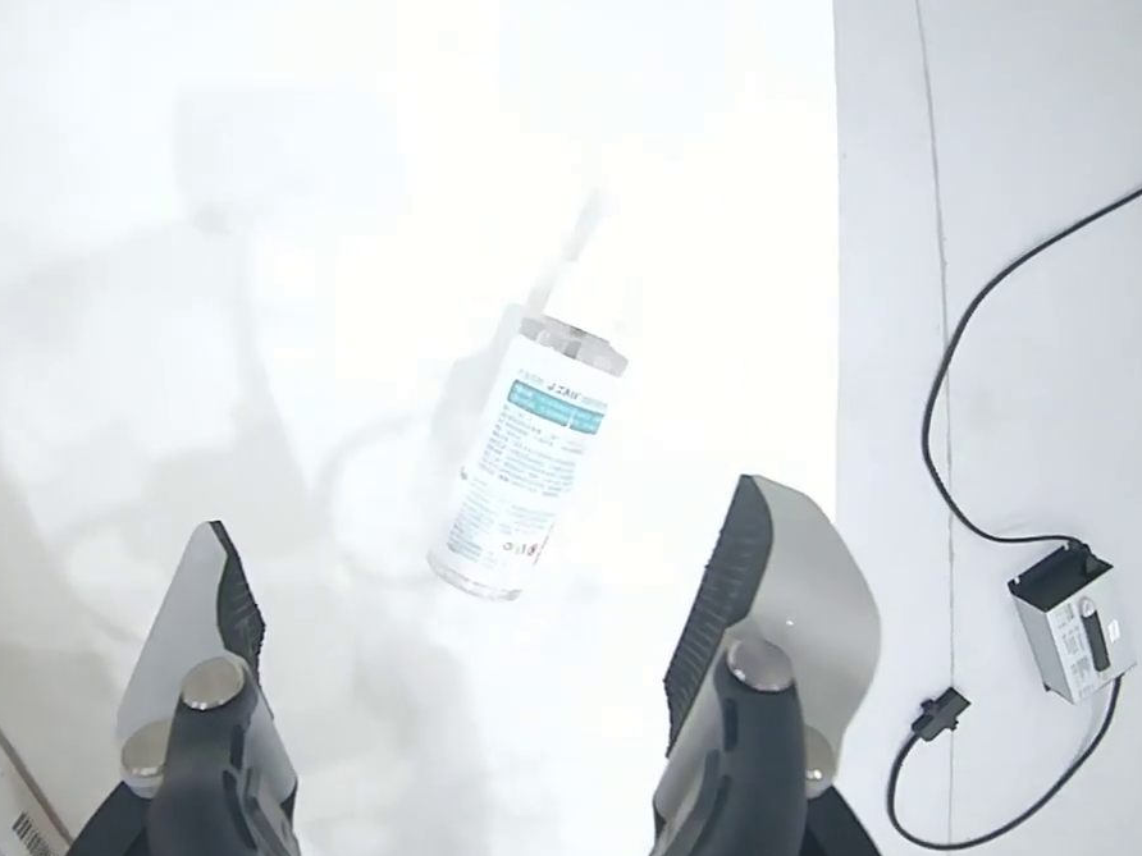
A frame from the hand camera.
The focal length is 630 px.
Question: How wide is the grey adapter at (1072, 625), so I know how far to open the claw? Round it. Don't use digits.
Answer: fifteen centimetres

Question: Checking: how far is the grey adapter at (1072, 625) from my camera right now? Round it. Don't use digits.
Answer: ninety-five centimetres

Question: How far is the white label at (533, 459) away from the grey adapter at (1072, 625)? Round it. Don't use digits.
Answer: one hundred twenty centimetres

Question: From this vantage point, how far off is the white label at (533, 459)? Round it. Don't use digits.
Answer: twenty centimetres

